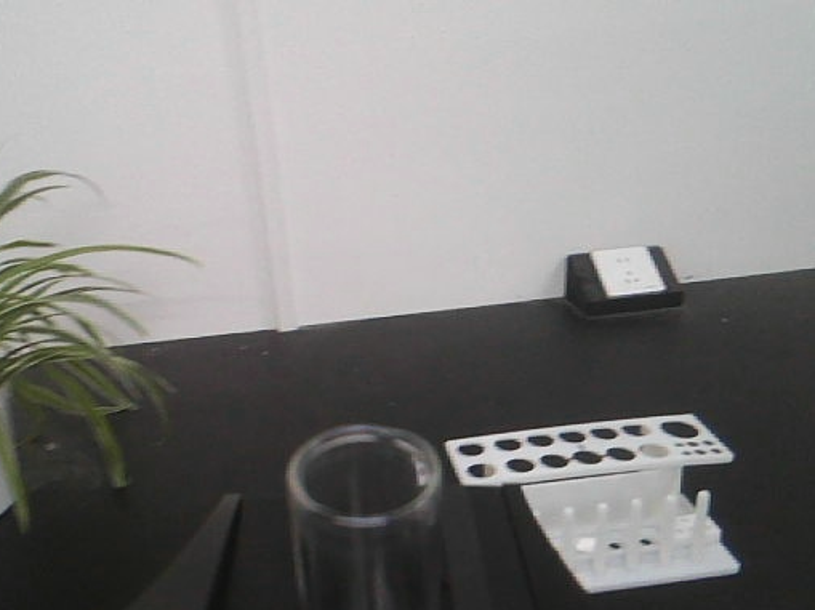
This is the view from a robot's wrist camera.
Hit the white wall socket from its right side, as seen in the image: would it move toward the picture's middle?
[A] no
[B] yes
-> B
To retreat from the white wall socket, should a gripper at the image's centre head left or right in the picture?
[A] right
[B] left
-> B
